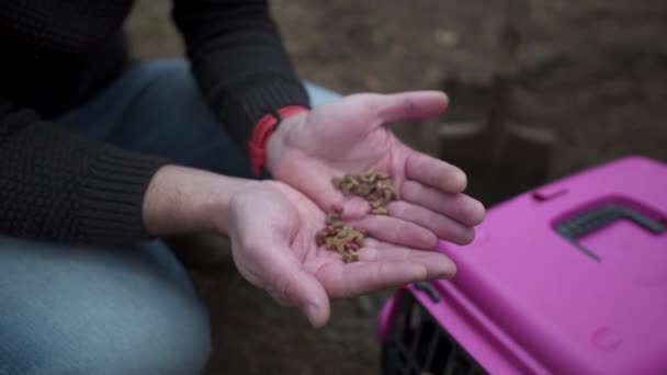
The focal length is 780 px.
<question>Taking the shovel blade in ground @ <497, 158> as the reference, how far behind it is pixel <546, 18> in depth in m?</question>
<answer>0.46 m</answer>
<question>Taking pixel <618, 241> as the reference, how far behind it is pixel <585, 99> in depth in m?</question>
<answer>0.74 m</answer>
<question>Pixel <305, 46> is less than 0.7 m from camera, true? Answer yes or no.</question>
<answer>no</answer>
